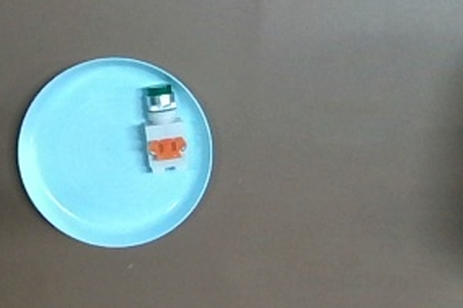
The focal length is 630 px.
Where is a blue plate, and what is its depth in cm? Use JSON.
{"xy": [88, 173], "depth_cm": 61.9}
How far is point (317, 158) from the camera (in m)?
0.62
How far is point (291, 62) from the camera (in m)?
0.61
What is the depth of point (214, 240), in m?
0.64
